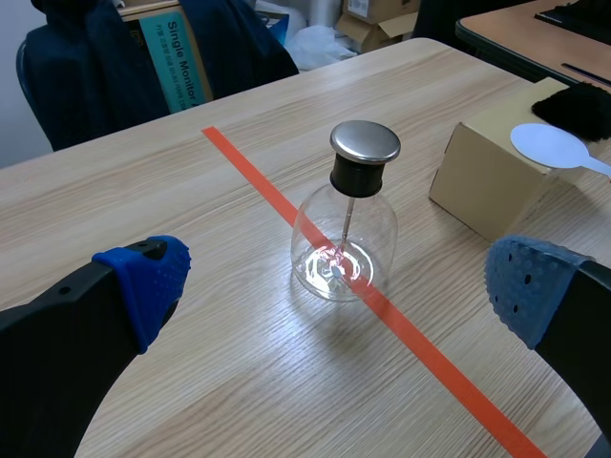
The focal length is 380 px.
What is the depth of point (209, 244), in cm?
39.2
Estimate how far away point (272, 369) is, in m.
0.31
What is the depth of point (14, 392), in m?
0.06
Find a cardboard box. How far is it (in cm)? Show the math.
Pixel: (487, 183)
Endpoints: (477, 114), (540, 197)
Apparent size = sqrt((540 - 477)^2 + (197 - 114)^2) = 104 px
Real size: about 10.2 cm
Distance = focal length * real size / apparent size = 380 * 10.2 / 104 = 37.3 cm
